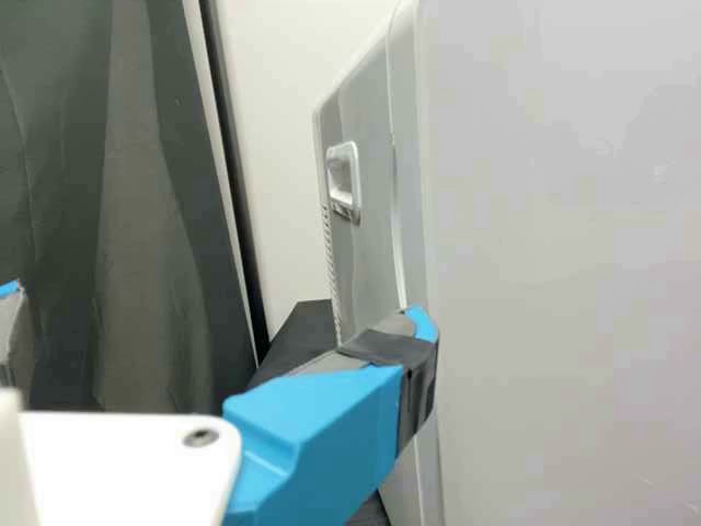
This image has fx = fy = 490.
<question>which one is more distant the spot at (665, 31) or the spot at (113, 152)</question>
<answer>spot at (113, 152)</answer>
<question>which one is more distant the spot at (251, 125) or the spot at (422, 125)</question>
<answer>spot at (251, 125)</answer>
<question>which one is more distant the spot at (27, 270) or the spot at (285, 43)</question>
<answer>spot at (285, 43)</answer>
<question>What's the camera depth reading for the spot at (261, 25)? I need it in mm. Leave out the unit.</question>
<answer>1002</answer>
